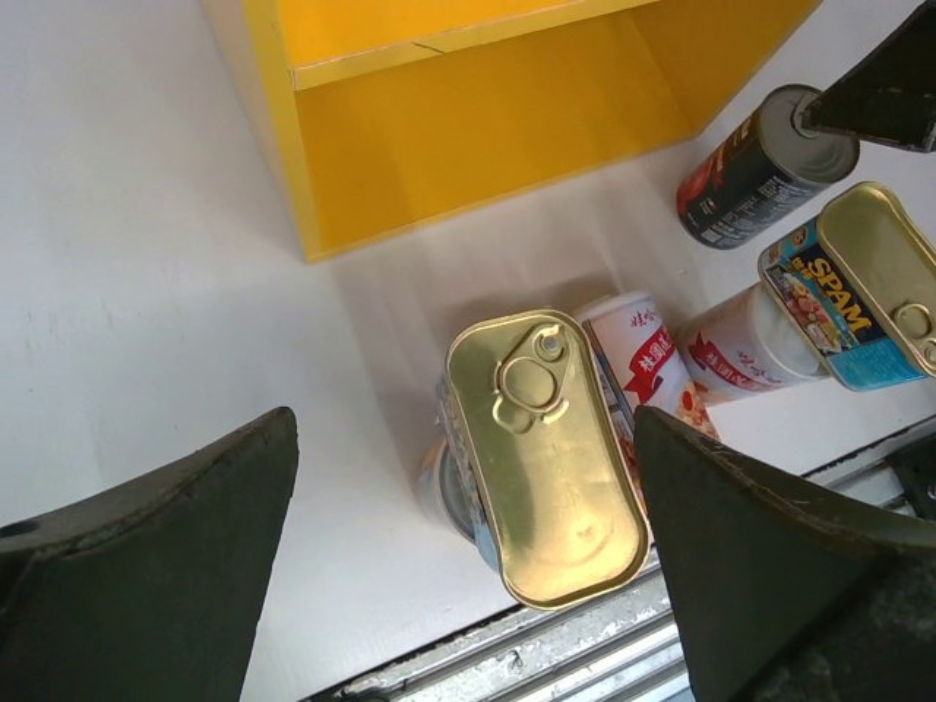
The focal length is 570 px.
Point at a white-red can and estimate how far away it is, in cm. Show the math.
Location: (742, 350)
Endpoints: (720, 305), (767, 390)
Apparent size = √((767 - 720)² + (390 - 305)²) = 97 px
Actual size ≈ 5.8 cm
Distance = focal length × actual size / apparent size = 570 × 5.8 / 97 = 34.1 cm
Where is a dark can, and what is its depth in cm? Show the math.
Location: (771, 164)
Endpoints: (732, 135), (792, 210)
Apparent size = √((792 - 732)² + (210 - 135)²) = 96 px
Actual size ≈ 6.7 cm
Distance = focal length × actual size / apparent size = 570 × 6.7 / 96 = 39.8 cm
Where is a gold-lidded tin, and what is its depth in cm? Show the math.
Location: (531, 423)
Endpoints: (496, 319), (586, 598)
Apparent size = √((586 - 496)² + (598 - 319)²) = 293 px
Actual size ≈ 10.0 cm
Distance = focal length × actual size / apparent size = 570 × 10.0 / 293 = 19.5 cm
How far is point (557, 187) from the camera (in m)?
0.450
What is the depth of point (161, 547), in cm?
8.6
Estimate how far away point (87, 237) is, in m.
0.378
